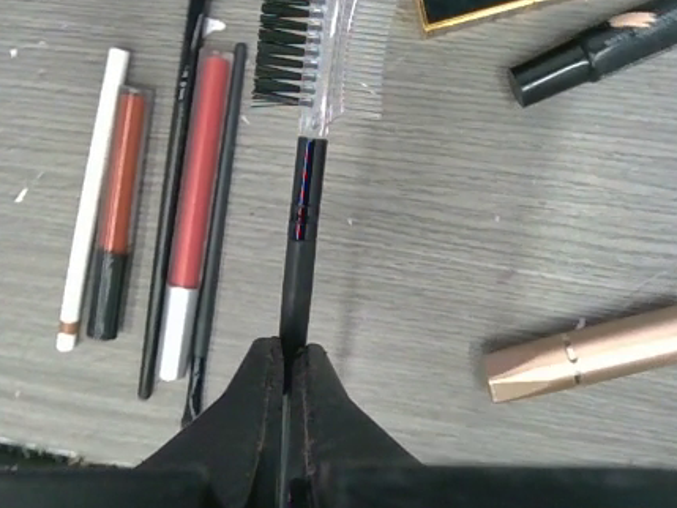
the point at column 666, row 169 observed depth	25.9 cm
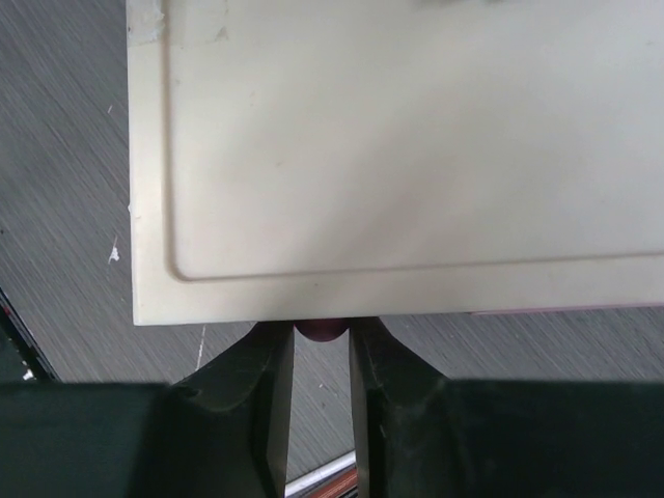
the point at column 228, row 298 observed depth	10.3 cm
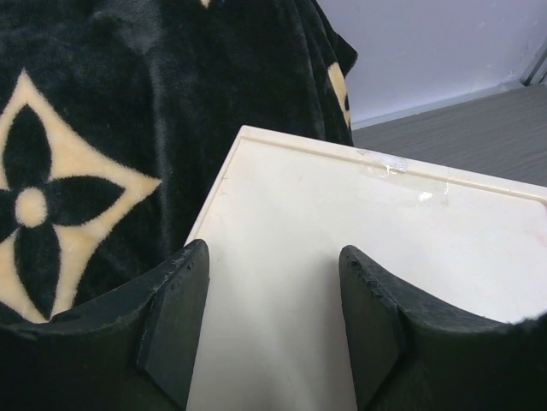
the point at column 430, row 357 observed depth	6.0 cm
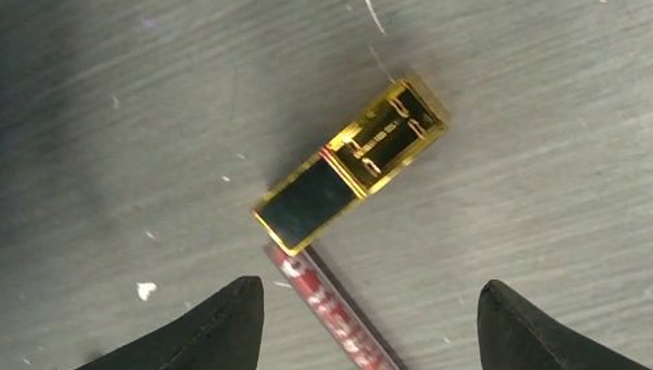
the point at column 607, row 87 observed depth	18.9 cm
